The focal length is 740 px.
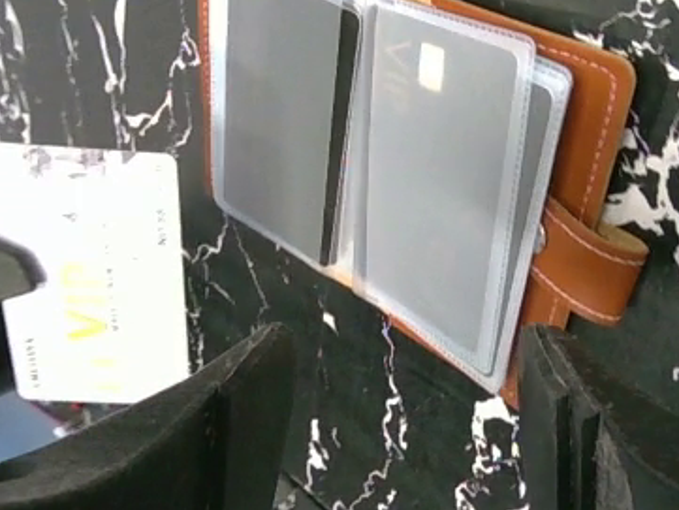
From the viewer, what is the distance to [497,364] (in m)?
0.199

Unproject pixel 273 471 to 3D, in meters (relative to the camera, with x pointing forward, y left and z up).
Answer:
(0.131, 0.011, -0.037)

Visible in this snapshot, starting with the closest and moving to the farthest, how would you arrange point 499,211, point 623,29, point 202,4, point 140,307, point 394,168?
point 623,29, point 499,211, point 394,168, point 140,307, point 202,4

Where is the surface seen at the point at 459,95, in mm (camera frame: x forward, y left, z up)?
(179, -30, 39)

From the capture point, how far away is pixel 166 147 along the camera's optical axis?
0.319 m

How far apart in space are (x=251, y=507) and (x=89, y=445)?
0.033m

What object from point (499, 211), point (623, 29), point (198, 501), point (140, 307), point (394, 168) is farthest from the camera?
point (140, 307)

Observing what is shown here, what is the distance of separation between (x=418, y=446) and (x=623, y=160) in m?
0.137

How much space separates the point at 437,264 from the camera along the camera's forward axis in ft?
0.672

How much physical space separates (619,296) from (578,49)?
0.058m

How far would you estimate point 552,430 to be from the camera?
116 millimetres

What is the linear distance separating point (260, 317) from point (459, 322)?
0.123m

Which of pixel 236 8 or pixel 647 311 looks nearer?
pixel 647 311

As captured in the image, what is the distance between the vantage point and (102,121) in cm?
35.2

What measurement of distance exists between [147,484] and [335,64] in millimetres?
156

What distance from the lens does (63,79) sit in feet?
1.200

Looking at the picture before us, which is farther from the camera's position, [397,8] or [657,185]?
[397,8]

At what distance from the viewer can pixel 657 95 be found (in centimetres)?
15.6

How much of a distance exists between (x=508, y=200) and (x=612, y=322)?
0.128ft

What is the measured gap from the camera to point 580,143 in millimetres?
165

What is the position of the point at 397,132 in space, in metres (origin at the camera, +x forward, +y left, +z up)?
(0.201, -0.016, 0.033)

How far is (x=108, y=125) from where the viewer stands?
1.144 feet
